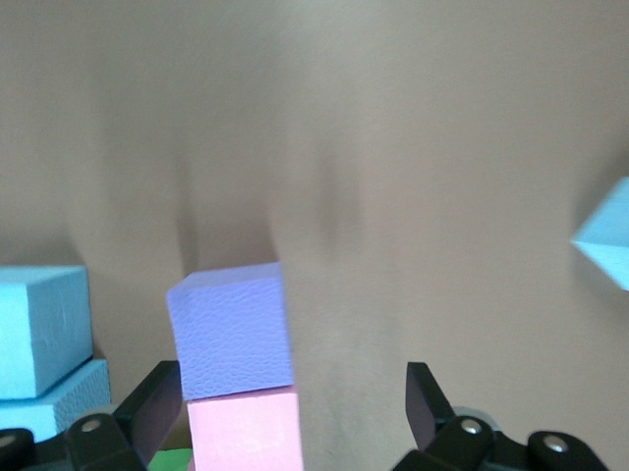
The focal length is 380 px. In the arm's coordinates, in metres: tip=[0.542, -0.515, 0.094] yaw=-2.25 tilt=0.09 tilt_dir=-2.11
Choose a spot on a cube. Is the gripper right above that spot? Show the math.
Cube: pixel (44, 299)
Going straight down, the gripper lands at: (292, 357)
Gap right in the picture: about -0.134 m
Gap up in the picture: about 0.029 m
Picture right, in the arm's axes = (cos(yaw), sin(yaw)) = (cos(-2.25), sin(-2.25)) = (-0.628, -0.778)
Picture up, in the arm's axes = (-sin(yaw), cos(yaw)) = (0.778, -0.628)
Move = gap right * picture right + gap up * picture up = -0.134 * (-0.628, -0.778) + 0.029 * (0.778, -0.628) = (0.107, 0.086) m
New position = tip + move = (0.542, -0.515) + (0.107, 0.086) = (0.649, -0.429) m
Length of the move = sqrt(0.107^2 + 0.086^2) = 0.137 m
Lined up (within 0.02 m)? 0.137 >= 0.02, so no
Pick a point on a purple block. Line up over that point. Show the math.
Purple block: pixel (228, 318)
Going straight down, the gripper lands at: (292, 357)
Gap right in the picture: about -0.032 m
Gap up in the picture: about 0.022 m
Picture right, in the arm's axes = (cos(yaw), sin(yaw)) = (cos(-2.25), sin(-2.25)) = (-0.628, -0.778)
Picture up, in the arm's axes = (-sin(yaw), cos(yaw)) = (0.778, -0.628)
Move = gap right * picture right + gap up * picture up = -0.032 * (-0.628, -0.778) + 0.022 * (0.778, -0.628) = (0.037, 0.011) m
New position = tip + move = (0.542, -0.515) + (0.037, 0.011) = (0.579, -0.504) m
Length of the move = sqrt(0.037^2 + 0.011^2) = 0.039 m
Lined up before moving (within 0.02 m)? 0.039 >= 0.02, so no
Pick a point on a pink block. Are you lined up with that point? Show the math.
Pink block: pixel (248, 431)
Going straight down, the gripper lands at: (292, 357)
Gap right in the picture: about -0.024 m
Gap up in the picture: about -0.036 m
Picture right, in the arm's axes = (cos(yaw), sin(yaw)) = (cos(-2.25), sin(-2.25)) = (-0.628, -0.778)
Picture up, in the arm's axes = (-sin(yaw), cos(yaw)) = (0.778, -0.628)
Move = gap right * picture right + gap up * picture up = -0.024 * (-0.628, -0.778) + (-0.036) * (0.778, -0.628) = (-0.013, 0.041) m
New position = tip + move = (0.542, -0.515) + (-0.013, 0.041) = (0.529, -0.474) m
Length of the move = sqrt((-0.013)^2 + 0.041^2) = 0.043 m
Lined up (within 0.02 m)? 0.043 >= 0.02, so no
